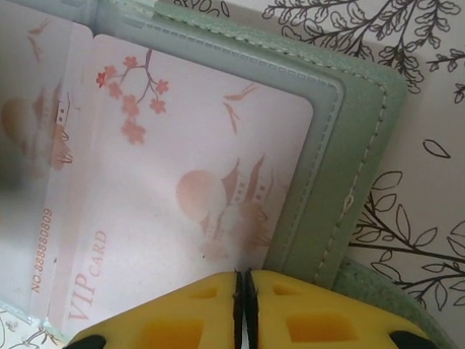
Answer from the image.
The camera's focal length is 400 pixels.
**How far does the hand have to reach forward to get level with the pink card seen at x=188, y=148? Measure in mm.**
Around 15 mm

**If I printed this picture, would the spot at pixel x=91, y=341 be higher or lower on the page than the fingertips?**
Lower

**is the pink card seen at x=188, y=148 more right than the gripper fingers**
No

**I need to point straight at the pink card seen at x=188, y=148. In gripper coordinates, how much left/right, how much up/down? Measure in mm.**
Left 13 mm, then up 29 mm

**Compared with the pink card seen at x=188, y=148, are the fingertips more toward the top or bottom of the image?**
Bottom

